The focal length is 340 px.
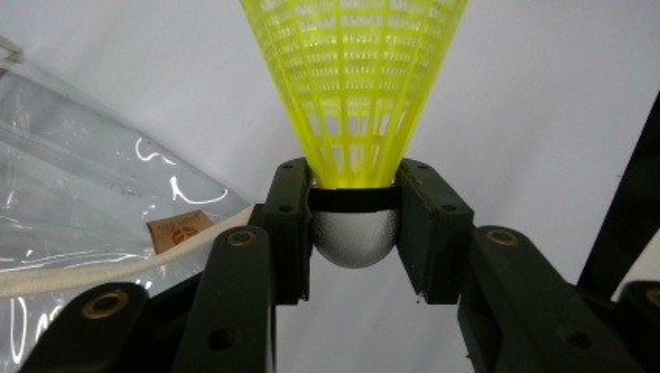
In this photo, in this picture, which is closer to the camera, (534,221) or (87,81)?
(534,221)

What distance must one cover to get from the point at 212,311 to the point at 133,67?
0.786ft

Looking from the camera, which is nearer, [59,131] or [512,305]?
[512,305]

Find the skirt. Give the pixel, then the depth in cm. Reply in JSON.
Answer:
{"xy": [354, 76], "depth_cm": 6.8}

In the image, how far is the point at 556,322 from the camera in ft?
0.165

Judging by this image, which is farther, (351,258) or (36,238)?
(36,238)

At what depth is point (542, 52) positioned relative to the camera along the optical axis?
20.1 cm

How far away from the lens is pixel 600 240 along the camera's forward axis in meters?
0.169

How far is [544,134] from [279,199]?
0.172m

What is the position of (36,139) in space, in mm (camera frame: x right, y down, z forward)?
(-198, -32, 225)

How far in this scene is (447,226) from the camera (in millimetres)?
71

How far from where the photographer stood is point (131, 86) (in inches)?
9.03

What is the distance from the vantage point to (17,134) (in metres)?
0.228

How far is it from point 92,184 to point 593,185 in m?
0.291

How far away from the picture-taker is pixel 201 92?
221 mm

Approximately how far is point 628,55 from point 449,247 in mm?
209

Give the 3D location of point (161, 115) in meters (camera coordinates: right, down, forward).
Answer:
(-0.111, -0.047, 0.220)

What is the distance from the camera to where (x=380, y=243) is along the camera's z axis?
87 mm
